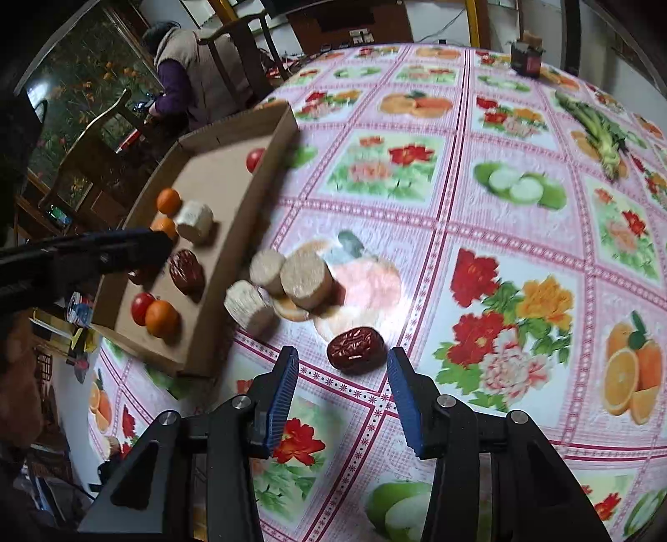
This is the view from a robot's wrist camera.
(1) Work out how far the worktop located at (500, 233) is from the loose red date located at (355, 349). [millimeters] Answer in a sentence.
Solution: The vector from the worktop located at (500, 233) to the loose red date located at (355, 349) has a length of 126 mm.
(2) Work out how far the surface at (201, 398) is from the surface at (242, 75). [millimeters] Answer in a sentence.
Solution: The vector from the surface at (201, 398) to the surface at (242, 75) has a length of 1355 mm.
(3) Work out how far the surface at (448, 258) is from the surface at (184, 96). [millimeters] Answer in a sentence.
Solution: The vector from the surface at (448, 258) to the surface at (184, 96) has a length of 1363 mm.
